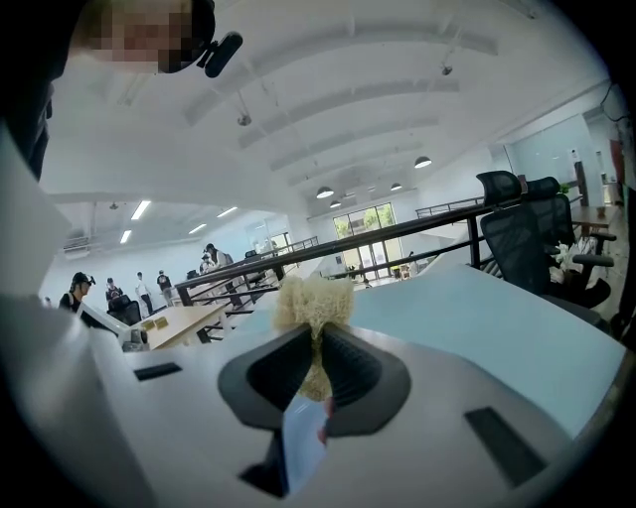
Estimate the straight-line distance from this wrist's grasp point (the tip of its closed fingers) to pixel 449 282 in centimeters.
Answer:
71.2

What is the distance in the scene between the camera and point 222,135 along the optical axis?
2.495m

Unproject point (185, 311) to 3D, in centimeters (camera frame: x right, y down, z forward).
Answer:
(-132.5, 66.2, 111.2)

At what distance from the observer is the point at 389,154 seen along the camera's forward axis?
4.837 m

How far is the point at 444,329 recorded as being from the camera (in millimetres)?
297

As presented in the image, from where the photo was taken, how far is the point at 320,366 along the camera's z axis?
0.312ft

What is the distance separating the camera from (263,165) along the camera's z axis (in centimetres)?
436.4

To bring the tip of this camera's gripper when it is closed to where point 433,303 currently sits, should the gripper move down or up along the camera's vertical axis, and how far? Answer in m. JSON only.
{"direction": "down", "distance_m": 0.156}

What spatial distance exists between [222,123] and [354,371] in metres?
3.860

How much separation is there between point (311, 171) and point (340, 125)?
7.243 feet

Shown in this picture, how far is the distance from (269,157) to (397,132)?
4.434m

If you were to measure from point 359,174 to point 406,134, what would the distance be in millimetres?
2370

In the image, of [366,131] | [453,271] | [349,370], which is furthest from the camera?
[366,131]

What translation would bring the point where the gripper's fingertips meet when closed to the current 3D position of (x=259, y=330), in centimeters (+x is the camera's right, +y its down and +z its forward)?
(-25.0, 32.9, 47.2)

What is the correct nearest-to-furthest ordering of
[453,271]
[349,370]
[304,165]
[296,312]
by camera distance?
1. [349,370]
2. [296,312]
3. [453,271]
4. [304,165]

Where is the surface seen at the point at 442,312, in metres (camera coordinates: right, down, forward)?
(0.401, 0.215, 0.366)

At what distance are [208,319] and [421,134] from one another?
7205 mm

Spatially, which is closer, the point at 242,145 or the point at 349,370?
the point at 349,370

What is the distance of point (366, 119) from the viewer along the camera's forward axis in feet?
11.099

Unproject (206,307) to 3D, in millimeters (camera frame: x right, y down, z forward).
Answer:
(-1053, 587, 1143)

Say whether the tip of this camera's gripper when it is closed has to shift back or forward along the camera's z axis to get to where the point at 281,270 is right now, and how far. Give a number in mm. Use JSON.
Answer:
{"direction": "forward", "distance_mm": 983}

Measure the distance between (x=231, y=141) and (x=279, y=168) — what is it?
6.944ft

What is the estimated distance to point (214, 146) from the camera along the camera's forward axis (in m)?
2.475

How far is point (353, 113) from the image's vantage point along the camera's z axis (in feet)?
10.167

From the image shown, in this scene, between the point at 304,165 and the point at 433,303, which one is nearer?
the point at 433,303

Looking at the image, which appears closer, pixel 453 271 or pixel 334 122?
pixel 453 271

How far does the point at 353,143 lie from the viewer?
432.3 cm
